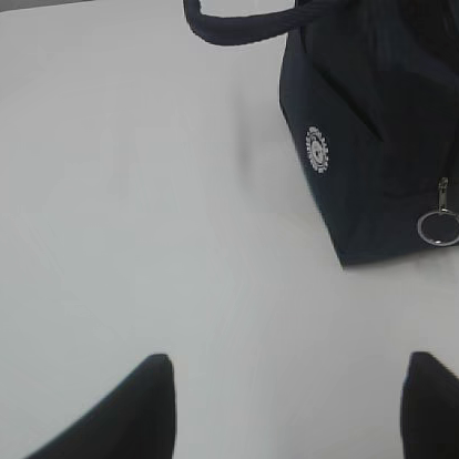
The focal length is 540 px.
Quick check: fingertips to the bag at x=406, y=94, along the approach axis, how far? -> About 21.5 centimetres, forward only.
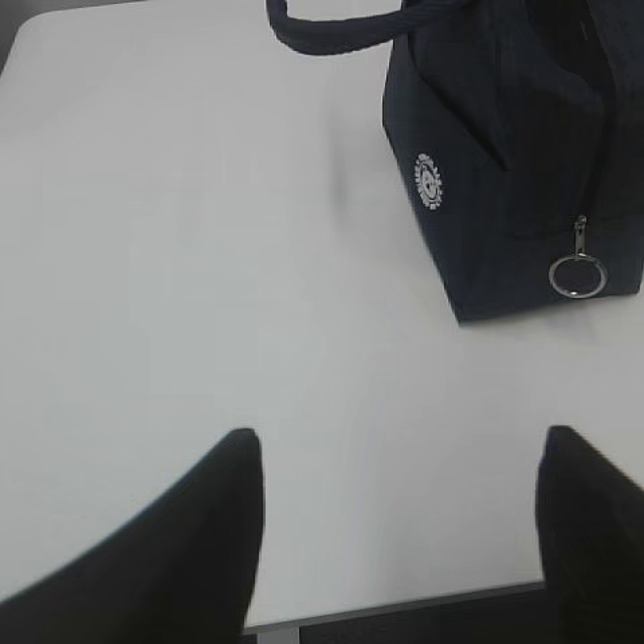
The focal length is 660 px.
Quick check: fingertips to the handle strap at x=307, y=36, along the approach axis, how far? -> About 25.4 centimetres, forward only.
